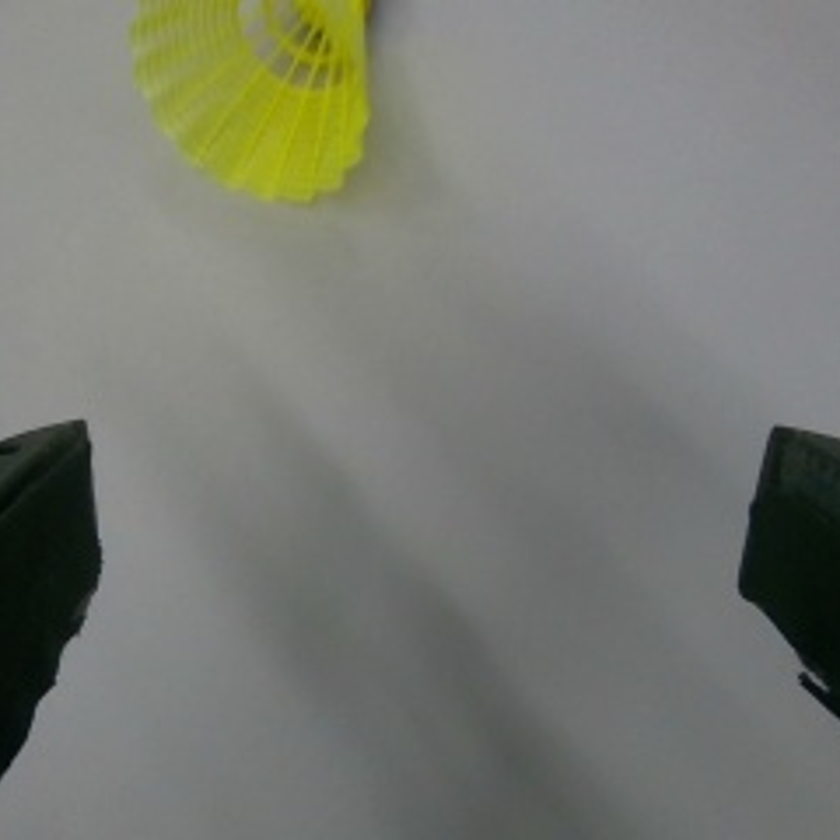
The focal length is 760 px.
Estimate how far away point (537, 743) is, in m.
0.171
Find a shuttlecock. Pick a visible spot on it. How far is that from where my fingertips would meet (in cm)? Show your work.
Where the fingertips would meet: at (401, 463), depth: about 11.2 cm
Shuttlecock: at (264, 89), depth: about 21.6 cm
Ahead = object depth - fingertip depth = 21.6 - 11.2 = 10.4 cm
Right of the fingertips: about -3.1 cm
Down from the fingertips: about -10.1 cm
Straight-line distance = sqrt(ahead^2 + right^2 + down^2) = sqrt(10.4^2 + (-3.1)^2 + (-10.1)^2) = 14.8 cm
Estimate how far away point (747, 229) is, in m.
0.206
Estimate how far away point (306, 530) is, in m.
0.187
